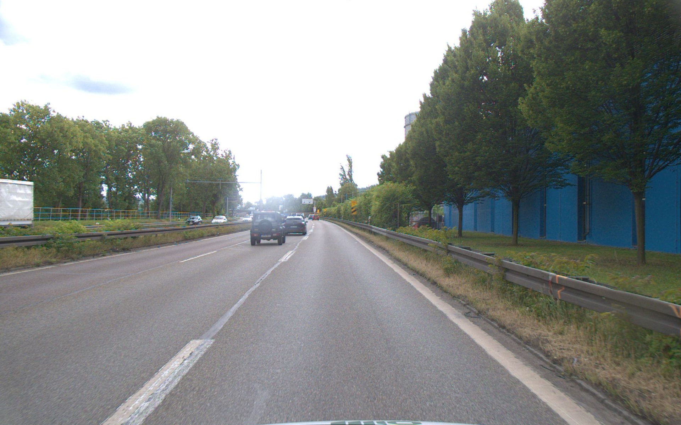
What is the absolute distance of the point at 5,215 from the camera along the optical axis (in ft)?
107

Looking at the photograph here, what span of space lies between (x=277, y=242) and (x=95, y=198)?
53959 mm

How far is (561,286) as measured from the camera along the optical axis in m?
7.42

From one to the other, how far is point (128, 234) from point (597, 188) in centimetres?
2569

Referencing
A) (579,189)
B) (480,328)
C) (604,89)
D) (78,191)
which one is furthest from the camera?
(78,191)

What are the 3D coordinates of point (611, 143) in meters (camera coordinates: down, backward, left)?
(-1.89, -17.31, -8.02)

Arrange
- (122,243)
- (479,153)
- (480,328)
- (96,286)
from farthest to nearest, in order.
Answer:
(479,153)
(122,243)
(96,286)
(480,328)

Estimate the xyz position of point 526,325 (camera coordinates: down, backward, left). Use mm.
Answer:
(1409, -7245, -2286)

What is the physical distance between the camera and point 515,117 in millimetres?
27565

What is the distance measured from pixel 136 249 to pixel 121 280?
43.1 ft

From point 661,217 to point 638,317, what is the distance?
79.9ft

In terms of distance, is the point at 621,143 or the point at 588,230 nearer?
the point at 621,143

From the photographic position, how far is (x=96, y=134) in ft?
220

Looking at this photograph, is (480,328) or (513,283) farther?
(513,283)

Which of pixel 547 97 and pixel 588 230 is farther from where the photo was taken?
pixel 588 230

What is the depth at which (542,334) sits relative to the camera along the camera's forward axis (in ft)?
21.9

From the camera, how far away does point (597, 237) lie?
3333 centimetres

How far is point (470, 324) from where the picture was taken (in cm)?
795

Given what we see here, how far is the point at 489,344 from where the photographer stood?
6891mm

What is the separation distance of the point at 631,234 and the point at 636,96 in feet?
45.2

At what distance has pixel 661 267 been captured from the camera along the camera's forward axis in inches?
681

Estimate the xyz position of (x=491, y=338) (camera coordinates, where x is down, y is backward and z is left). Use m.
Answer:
(1.55, -7.17, -1.82)

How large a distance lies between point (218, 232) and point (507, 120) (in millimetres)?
25760
